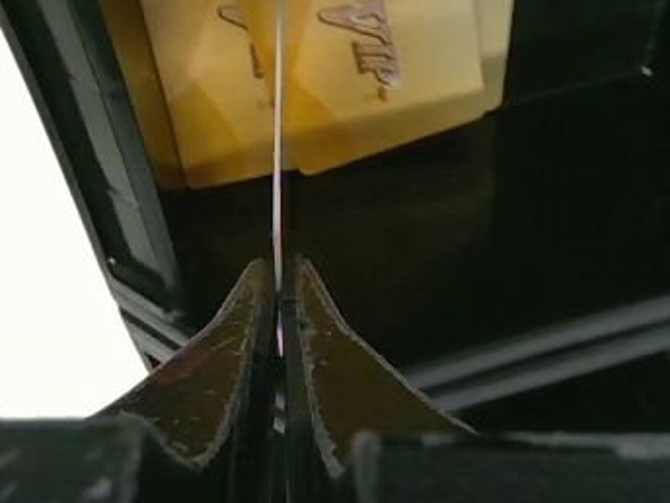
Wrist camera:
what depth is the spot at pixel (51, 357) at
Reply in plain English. The spot at pixel (51, 357) is at a depth of 25.7cm.
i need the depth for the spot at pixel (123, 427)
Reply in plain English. The distance from the camera to the spot at pixel (123, 427) comes out to 3.5cm.
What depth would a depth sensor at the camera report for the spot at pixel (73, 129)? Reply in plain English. From where the picture was taken, the spot at pixel (73, 129) is about 15.5cm away.
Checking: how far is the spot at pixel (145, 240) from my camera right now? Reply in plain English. The depth at the spot at pixel (145, 240) is 17.3cm.
